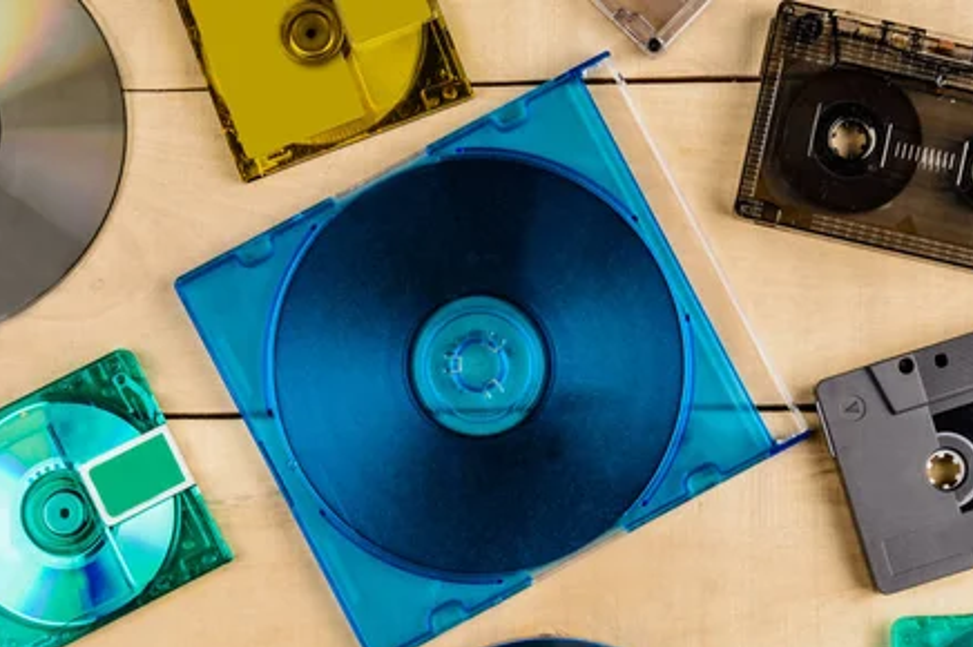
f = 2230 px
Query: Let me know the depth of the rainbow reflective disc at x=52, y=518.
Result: Approx. 65 centimeters
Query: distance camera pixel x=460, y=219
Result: Approx. 64 centimeters
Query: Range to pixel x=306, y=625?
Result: Approx. 65 centimeters
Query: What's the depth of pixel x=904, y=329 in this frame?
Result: Approx. 65 centimeters
